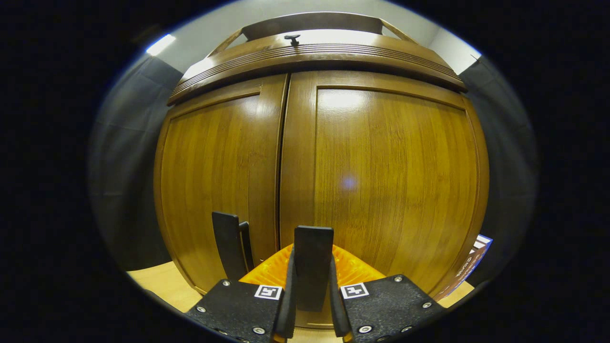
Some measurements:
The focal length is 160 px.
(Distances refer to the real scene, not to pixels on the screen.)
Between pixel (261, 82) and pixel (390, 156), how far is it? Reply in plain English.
The distance of pixel (390, 156) from pixel (261, 82) is about 18.3 cm.
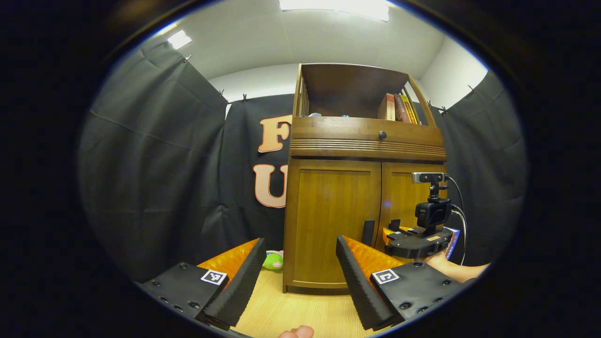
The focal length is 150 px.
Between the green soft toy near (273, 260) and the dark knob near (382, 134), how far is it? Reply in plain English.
The distance of the dark knob near (382, 134) from the green soft toy near (273, 260) is about 74.2 cm.
